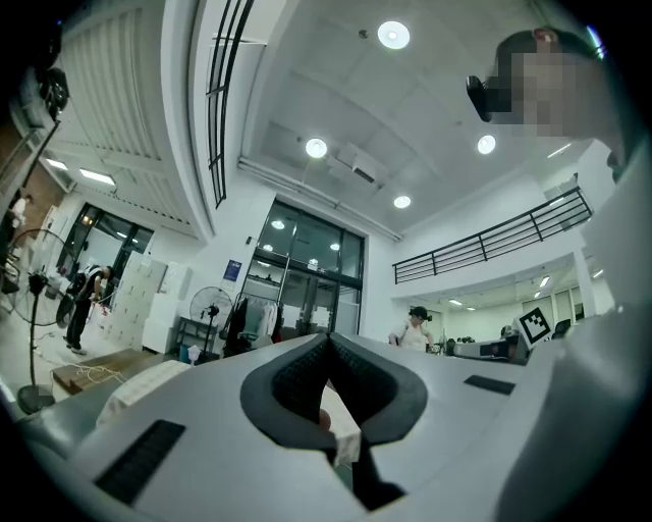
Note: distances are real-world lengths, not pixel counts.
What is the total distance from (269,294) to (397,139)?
572.2cm

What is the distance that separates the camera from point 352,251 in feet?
18.97

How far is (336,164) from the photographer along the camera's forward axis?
4048mm

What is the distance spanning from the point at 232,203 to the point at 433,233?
21.593ft

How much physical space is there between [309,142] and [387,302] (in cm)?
563.1

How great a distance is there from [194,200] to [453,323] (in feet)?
33.45

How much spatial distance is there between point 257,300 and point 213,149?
10.532 feet

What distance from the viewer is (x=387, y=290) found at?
216.90 inches

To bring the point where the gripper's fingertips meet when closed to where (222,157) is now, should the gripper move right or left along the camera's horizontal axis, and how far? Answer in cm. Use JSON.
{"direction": "left", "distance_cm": 210.6}

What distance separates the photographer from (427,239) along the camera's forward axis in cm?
511.9

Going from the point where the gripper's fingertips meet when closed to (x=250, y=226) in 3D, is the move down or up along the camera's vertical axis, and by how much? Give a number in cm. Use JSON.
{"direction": "up", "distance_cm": 89.5}

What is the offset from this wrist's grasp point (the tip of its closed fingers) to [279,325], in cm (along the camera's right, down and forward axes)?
(-103.6, 142.2, 308.5)

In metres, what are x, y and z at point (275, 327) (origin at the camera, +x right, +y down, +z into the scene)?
(-1.092, 1.485, 3.098)

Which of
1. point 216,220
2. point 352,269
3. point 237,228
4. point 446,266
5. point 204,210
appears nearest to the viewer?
point 204,210

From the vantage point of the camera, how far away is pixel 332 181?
17.349ft

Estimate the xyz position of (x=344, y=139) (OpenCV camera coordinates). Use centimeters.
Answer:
(56.2, -360.2, 393.5)

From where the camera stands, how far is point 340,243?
554.4 centimetres

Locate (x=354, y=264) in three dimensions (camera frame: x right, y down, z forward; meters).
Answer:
(1.027, 0.196, 5.615)

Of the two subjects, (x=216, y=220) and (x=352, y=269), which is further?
(x=352, y=269)

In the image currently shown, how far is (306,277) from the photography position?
4451mm

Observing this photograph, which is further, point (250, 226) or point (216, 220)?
point (250, 226)

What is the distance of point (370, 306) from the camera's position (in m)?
4.89

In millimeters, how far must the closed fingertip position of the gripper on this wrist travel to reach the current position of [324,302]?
4577

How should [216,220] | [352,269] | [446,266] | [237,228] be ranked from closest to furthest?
[216,220] → [237,228] → [446,266] → [352,269]

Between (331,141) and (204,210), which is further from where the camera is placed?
(331,141)

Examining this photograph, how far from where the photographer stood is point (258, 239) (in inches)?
147.83

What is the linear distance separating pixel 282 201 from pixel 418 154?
4.60 meters
